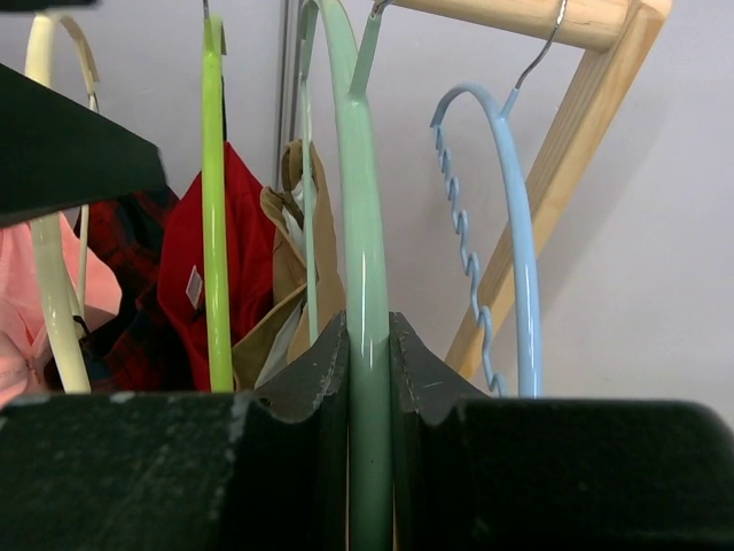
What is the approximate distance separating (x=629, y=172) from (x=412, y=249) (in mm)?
306

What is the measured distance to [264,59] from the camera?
676 mm

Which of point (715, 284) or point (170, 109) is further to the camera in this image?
point (170, 109)

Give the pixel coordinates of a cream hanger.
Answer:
(46,230)

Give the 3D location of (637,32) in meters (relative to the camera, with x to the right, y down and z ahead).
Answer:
(0.147, -0.137, 0.238)

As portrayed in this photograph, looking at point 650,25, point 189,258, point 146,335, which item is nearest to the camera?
point 650,25

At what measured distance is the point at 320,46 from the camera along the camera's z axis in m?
0.62

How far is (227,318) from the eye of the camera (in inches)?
9.17

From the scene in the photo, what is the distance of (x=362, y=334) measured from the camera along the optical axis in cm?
11.3

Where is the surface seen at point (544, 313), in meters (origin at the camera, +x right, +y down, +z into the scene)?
(0.215, 0.037, 0.541)

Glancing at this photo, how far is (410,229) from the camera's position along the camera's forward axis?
0.65m

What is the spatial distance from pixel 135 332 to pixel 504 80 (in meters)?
0.43

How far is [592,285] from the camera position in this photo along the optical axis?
0.48 metres

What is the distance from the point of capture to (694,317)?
16.65 inches

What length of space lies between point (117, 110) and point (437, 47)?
18.39 inches

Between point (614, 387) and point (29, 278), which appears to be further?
point (614, 387)

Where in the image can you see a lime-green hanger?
(215,207)

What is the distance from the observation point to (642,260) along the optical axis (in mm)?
438

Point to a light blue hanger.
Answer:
(522, 230)

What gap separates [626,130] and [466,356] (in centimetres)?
25.7

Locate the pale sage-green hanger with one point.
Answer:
(367, 288)
